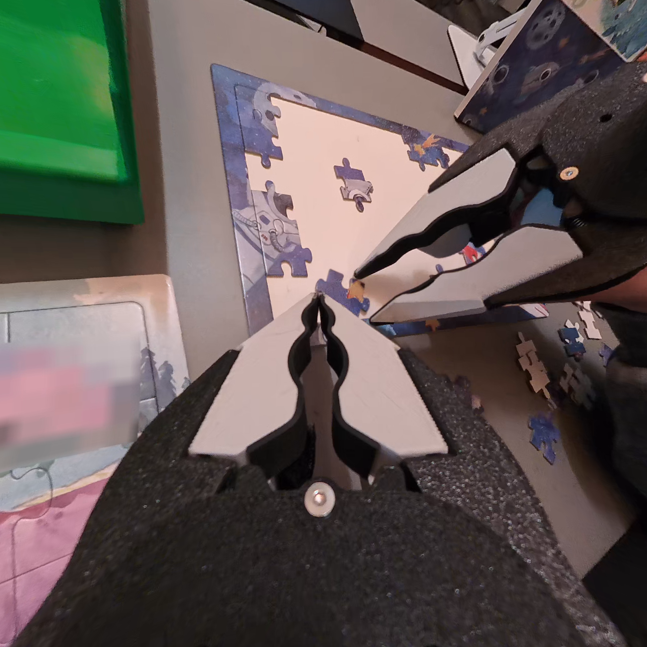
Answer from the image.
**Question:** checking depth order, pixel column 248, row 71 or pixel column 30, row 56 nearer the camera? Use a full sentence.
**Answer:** Between pixel column 248, row 71 and pixel column 30, row 56, the lens is nearest to pixel column 30, row 56.

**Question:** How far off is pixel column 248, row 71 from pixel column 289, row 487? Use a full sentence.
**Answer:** Going straight from pixel column 289, row 487 to pixel column 248, row 71 covers 290 mm.

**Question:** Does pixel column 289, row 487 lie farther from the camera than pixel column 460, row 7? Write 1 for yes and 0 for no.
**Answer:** 0

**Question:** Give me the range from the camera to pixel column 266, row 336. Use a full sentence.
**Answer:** The distance from the camera to pixel column 266, row 336 comes out to 101 mm.

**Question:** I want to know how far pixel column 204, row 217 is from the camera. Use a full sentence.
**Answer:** The camera sees pixel column 204, row 217 at a depth of 159 mm.

